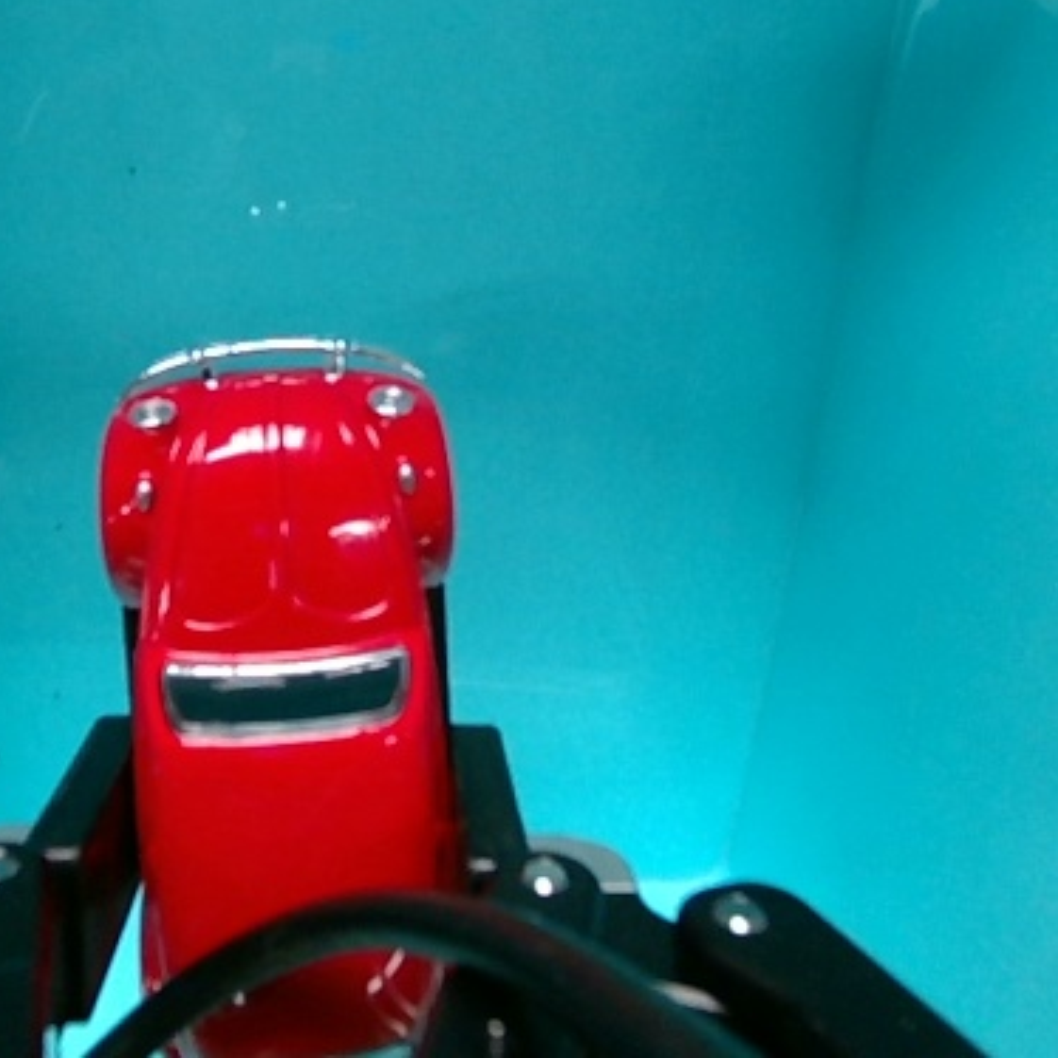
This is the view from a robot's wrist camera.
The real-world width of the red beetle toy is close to 3.7 centimetres.
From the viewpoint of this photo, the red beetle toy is 12.6 centimetres away.
